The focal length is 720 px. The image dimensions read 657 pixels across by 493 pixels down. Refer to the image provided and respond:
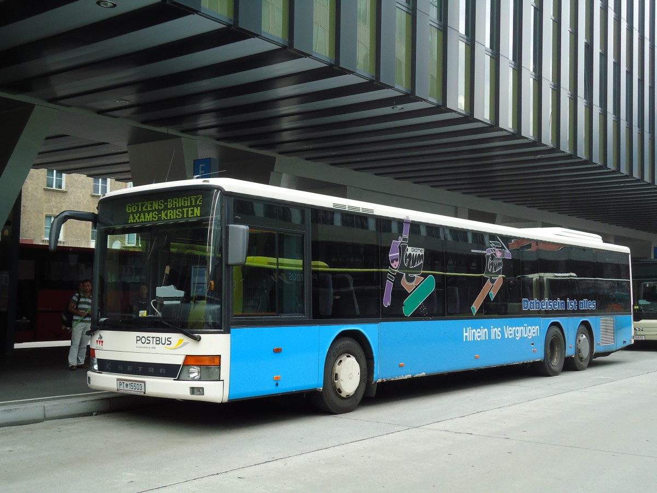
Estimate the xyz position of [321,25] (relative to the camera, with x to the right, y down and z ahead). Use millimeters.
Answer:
(-110, -3539, 11523)

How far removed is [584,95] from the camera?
2352 centimetres

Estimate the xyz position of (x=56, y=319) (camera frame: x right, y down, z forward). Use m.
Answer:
(-7.62, 2.03, 20.16)

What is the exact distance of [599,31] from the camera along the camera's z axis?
25234 millimetres

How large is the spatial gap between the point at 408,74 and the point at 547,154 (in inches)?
276

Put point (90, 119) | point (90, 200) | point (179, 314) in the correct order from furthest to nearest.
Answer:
point (90, 200)
point (90, 119)
point (179, 314)

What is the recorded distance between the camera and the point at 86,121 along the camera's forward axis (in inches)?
562

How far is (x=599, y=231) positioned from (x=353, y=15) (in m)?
26.5

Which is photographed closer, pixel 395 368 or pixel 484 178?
pixel 395 368

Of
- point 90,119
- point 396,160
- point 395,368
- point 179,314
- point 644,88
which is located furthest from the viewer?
point 644,88

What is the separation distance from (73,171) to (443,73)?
458 inches

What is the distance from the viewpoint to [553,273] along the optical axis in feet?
48.5

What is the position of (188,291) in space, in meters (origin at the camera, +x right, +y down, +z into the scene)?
(-1.58, 0.51, 8.12)

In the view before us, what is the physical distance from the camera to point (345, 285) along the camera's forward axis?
9672mm

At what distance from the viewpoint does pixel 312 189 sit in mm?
20641

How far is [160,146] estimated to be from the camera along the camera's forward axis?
15906 mm

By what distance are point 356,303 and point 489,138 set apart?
857 centimetres

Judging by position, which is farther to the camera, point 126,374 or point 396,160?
point 396,160

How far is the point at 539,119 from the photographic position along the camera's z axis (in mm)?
18609

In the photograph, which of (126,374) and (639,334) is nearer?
(126,374)

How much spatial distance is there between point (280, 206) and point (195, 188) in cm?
112

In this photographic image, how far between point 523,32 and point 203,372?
48.0 ft

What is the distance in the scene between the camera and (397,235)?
1070cm
